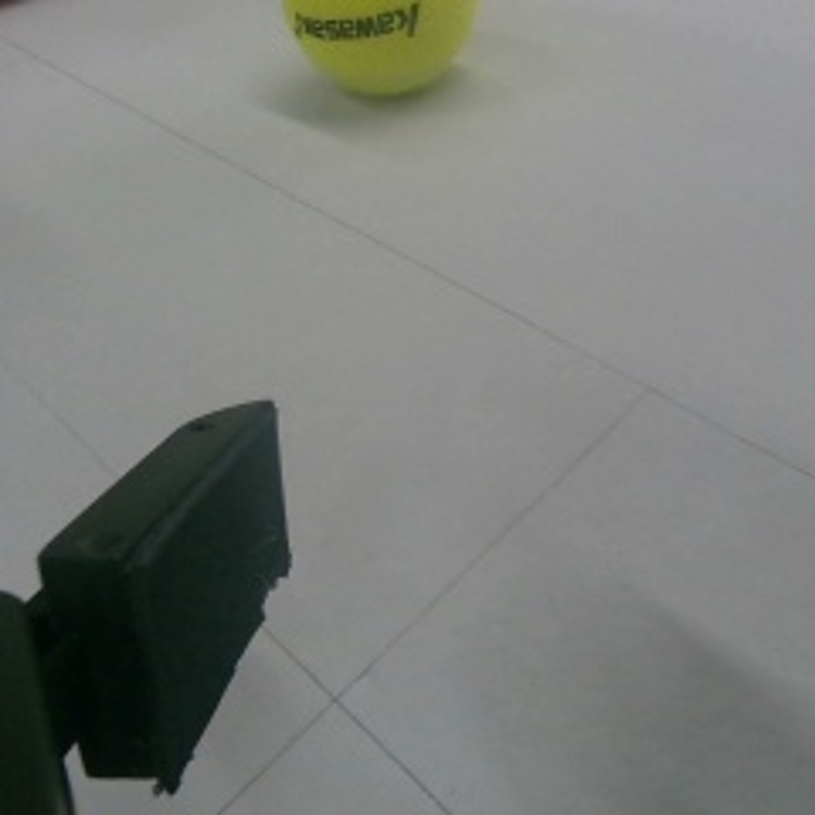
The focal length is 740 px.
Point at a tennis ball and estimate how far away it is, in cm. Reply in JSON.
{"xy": [385, 42], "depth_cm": 23.7}
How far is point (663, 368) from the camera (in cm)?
17.2
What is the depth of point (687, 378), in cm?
17.0
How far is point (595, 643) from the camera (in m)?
0.128
